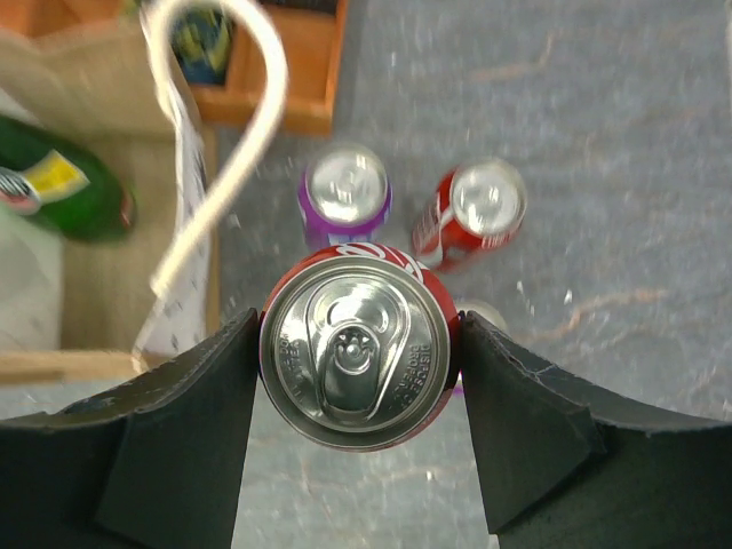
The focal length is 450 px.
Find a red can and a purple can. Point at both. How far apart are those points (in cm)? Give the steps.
Red can: at (474, 216), depth ≈ 29.8 cm
Purple can: at (344, 195), depth ≈ 29.2 cm
Difference in the image plane ≈ 8.7 cm
Depth difference = 29.8 − 29.2 = 0.6 cm
Straight-line distance = √(difference in the image plane² + depth difference²) = √(8.7² + 0.6²) = 8.7 cm
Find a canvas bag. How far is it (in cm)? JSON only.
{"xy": [82, 79], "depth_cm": 28.8}
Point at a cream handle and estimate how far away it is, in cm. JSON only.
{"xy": [253, 16], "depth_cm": 19.4}
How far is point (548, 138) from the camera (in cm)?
44.3
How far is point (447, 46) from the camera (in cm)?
45.2
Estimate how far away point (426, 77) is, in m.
0.442
